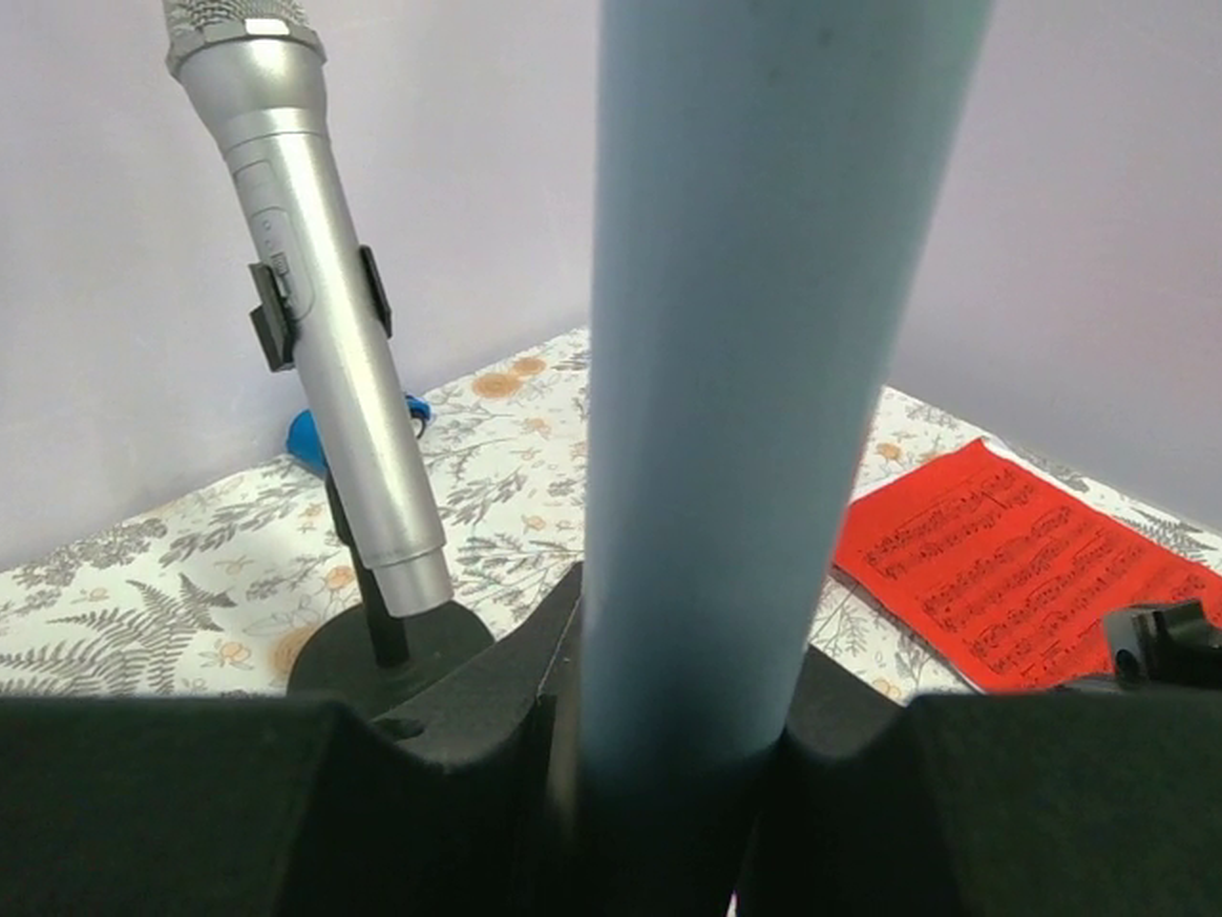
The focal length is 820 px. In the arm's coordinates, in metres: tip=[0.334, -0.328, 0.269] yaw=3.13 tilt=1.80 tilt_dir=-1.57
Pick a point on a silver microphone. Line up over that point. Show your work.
Silver microphone: at (243, 42)
Going straight down, the gripper lands: below the picture
Gap right in the picture ≈ -0.138 m
Gap up in the picture ≈ 0.181 m
Picture right, in the arm's axes = (cos(yaw), sin(yaw)) = (cos(3.13), sin(3.13)) = (-1.000, 0.012)
Picture up, in the arm's axes = (-sin(yaw), cos(yaw)) = (-0.012, -1.000)
Move = gap right * picture right + gap up * picture up = -0.138 * (-1.000, 0.012) + 0.181 * (-0.012, -1.000) = (0.136, -0.183) m
Target = tip + move = (0.334, -0.328) + (0.136, -0.183) = (0.470, -0.511) m
Distance to move = sqrt(0.136^2 + (-0.183)^2) = 0.228 m
Lined up before the move (within 0.02 m)? 0.228 >= 0.02, so no
